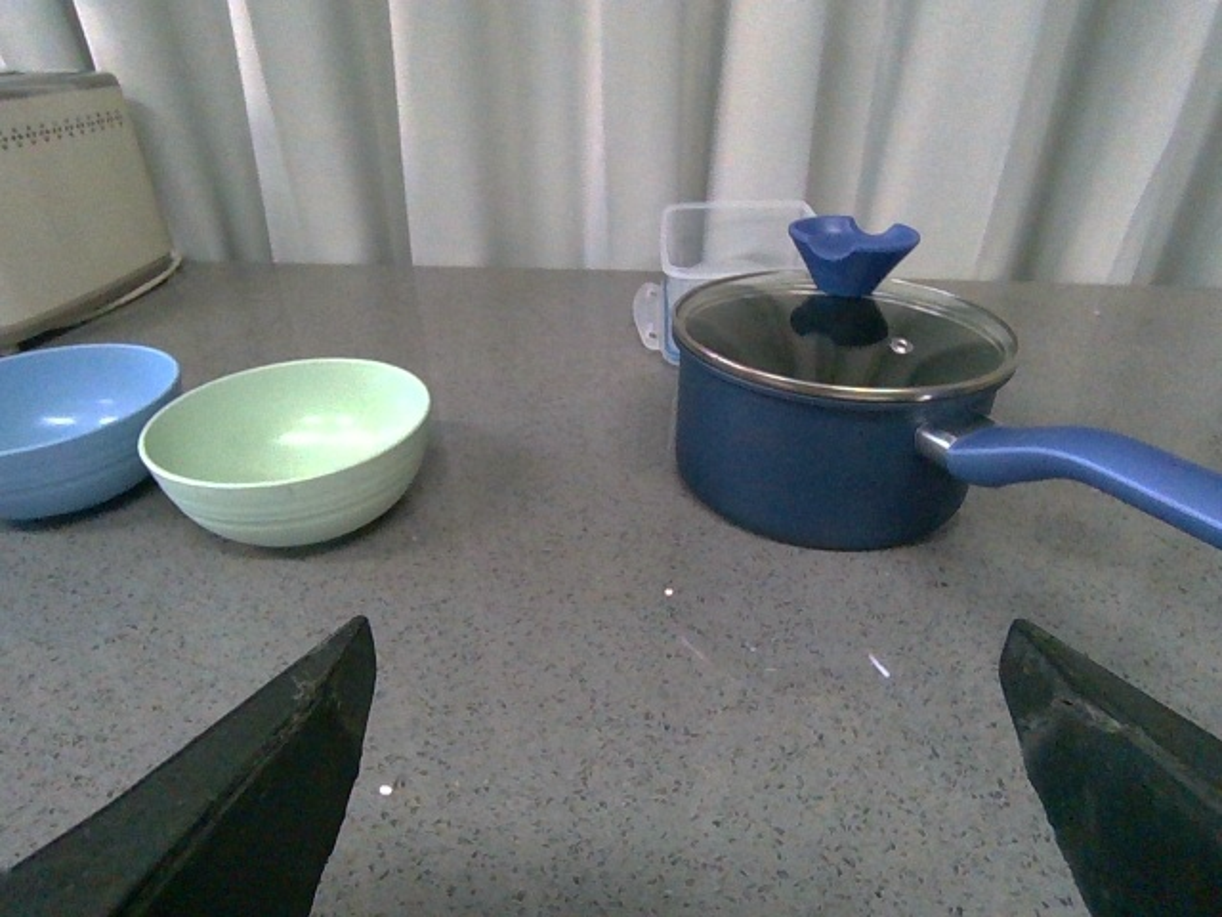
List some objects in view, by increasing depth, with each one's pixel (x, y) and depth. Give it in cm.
- blue pot with lid: [831, 404], 32.9 cm
- light green bowl: [308, 451], 43.4 cm
- blue bowl: [73, 417], 45.7 cm
- clear plastic container: [701, 243], 75.5 cm

